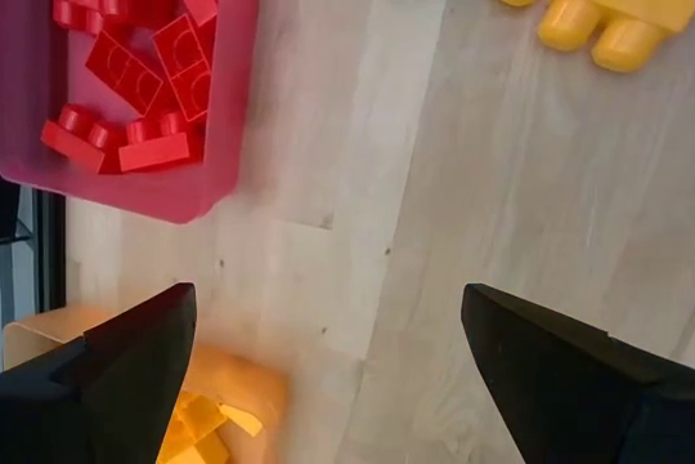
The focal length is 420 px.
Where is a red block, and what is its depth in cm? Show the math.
Location: (88, 139)
Opposite edges: (58, 122), (118, 157)
Apparent size = √((118 - 58)² + (157 - 122)²) = 69 px
Actual size ≈ 5.7 cm
Distance from the camera = focal length · actual size / apparent size = 420 · 5.7 / 69 = 34.7 cm
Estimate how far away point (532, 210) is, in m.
0.27
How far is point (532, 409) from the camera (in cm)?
8.1
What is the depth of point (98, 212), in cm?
38.0
